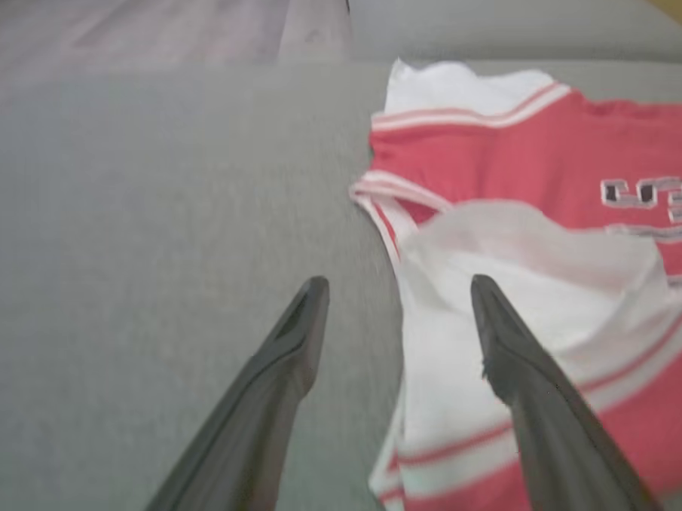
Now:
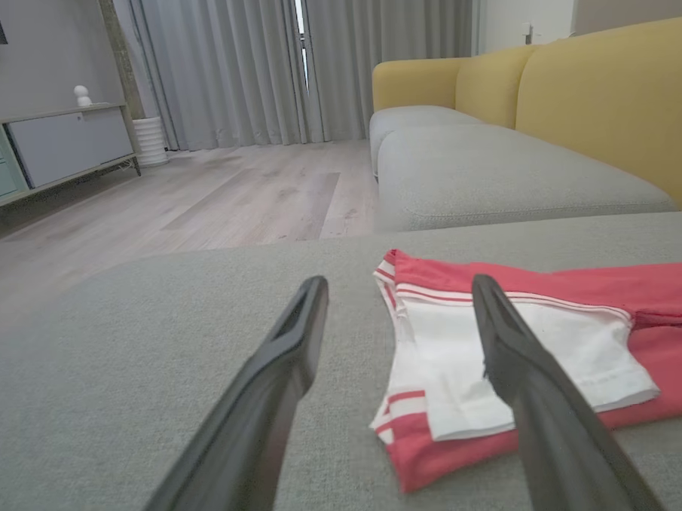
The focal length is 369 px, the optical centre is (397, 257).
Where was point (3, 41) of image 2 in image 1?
out of view
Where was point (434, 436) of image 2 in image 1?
hidden
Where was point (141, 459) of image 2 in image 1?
[124, 375]
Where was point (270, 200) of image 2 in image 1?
[207, 12]
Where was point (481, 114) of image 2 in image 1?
out of view
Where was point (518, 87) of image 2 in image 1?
out of view
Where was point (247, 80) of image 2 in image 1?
out of view
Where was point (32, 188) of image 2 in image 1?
out of view
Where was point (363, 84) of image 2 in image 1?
out of view
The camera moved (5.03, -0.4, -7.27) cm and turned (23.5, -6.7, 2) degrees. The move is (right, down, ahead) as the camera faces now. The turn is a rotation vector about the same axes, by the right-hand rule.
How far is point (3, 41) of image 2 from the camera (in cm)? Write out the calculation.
Same point in image 1: out of view, so can't triangulate
Depth by eye: about 183.0 cm
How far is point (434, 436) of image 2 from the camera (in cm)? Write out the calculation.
Same point in image 1: hidden, so can't triangulate
Depth by eye: about 18.6 cm
